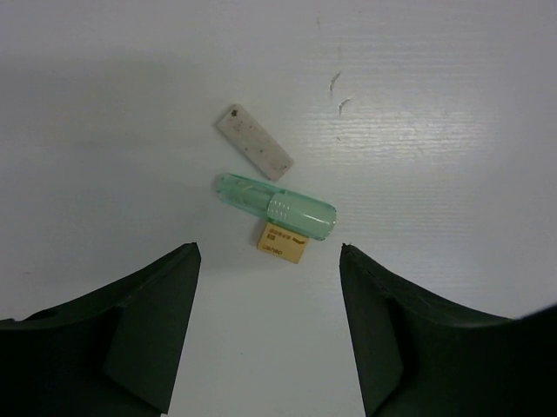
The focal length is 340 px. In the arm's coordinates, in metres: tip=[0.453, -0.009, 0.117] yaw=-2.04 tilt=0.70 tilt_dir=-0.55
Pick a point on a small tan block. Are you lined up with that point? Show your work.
Small tan block: pixel (281, 242)
Going straight down, the gripper lands at: (263, 213)
Gap right in the image ≈ 0.013 m
Gap up in the image ≈ -0.021 m
Image right, in the arm's axes = (cos(yaw), sin(yaw)) = (cos(-2.04), sin(-2.04)) = (-0.452, -0.892)
Image up, in the arm's axes = (-sin(yaw), cos(yaw)) = (0.892, -0.452)
Move = gap right · image right + gap up · image up = 0.013 · (-0.452, -0.892) + (-0.021) · (0.892, -0.452) = (-0.025, -0.002) m
Goal = tip + move = (0.453, -0.009) + (-0.025, -0.002) = (0.428, -0.011) m
Distance to move = √((-0.025)² + (-0.002)²) = 0.025 m
Lined up (within 0.02 m)? 0.025 ≥ 0.02, so no
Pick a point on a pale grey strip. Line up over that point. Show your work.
Pale grey strip: pixel (253, 154)
Going straight down, the gripper lands at: (263, 213)
Gap right in the image ≈ -0.005 m
Gap up in the image ≈ 0.041 m
Image right, in the arm's axes = (cos(yaw), sin(yaw)) = (cos(-2.04), sin(-2.04)) = (-0.452, -0.892)
Image up, in the arm's axes = (-sin(yaw), cos(yaw)) = (0.892, -0.452)
Move = gap right · image right + gap up · image up = -0.005 · (-0.452, -0.892) + 0.041 · (0.892, -0.452) = (0.039, -0.014) m
Goal = tip + move = (0.453, -0.009) + (0.039, -0.014) = (0.492, -0.023) m
Distance to move = √(0.039² + (-0.014)²) = 0.041 m
Lined up to begin with (within 0.02 m)? 0.041 ≥ 0.02, so no
